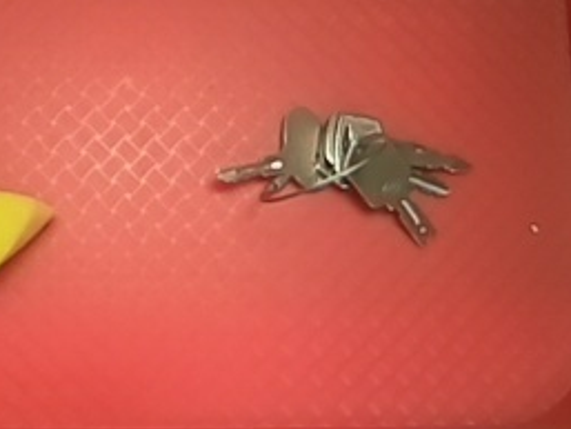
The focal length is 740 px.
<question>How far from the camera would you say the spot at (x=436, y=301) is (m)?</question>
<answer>It's about 0.305 m away.</answer>
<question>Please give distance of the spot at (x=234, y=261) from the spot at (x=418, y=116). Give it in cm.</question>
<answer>I'd say 9.6 cm.</answer>
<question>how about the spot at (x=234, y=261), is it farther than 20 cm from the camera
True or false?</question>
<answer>True.</answer>
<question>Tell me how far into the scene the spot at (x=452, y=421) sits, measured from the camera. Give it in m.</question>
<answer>Depth: 0.297 m.</answer>
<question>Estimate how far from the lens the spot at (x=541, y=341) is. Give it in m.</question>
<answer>0.315 m from the camera.</answer>
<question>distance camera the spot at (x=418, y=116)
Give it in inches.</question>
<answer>12.5 in from the camera.</answer>
